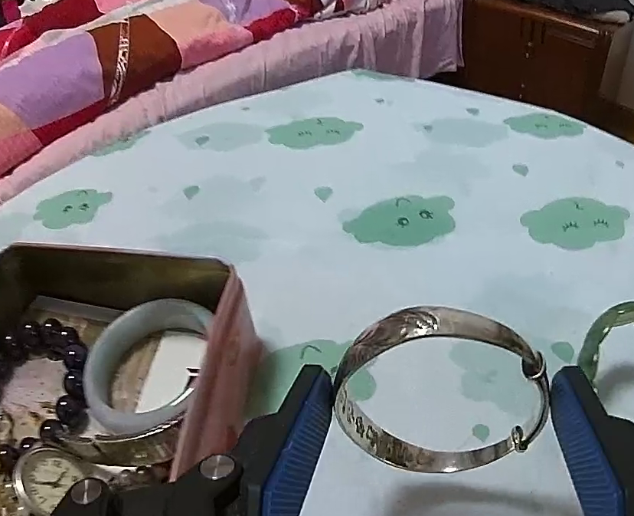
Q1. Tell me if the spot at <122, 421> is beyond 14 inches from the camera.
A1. No.

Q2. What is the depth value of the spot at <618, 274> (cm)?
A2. 21.8 centimeters.

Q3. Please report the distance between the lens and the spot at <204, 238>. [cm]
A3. 27.4 centimeters.

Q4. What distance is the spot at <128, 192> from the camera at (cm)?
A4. 31.4 centimeters.

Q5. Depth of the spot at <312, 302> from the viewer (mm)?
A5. 233 millimeters.

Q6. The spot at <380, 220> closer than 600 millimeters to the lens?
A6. Yes.

